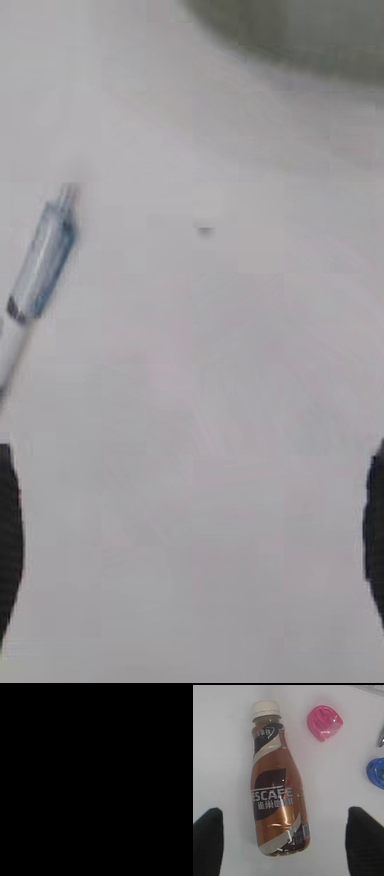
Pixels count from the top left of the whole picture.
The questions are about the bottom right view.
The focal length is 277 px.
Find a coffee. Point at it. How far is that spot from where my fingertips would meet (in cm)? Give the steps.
Where the fingertips would meet: at (285, 827), depth ≈ 12.0 cm
Coffee: at (277, 798), depth ≈ 28.1 cm
Forward = object depth - fingertip depth = 28.1 - 12.0 = 16.1 cm
Right of the fingertips ≈ -0.5 cm
Down from the fingertips ≈ 1.3 cm
Total distance = sqrt(forward^2 + right^2 + down^2) = sqrt(16.1^2 + (-0.5)^2 + 1.3^2) = 16.2 cm
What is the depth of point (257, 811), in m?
0.291
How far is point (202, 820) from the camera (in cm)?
10.5
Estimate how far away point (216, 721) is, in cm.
33.8
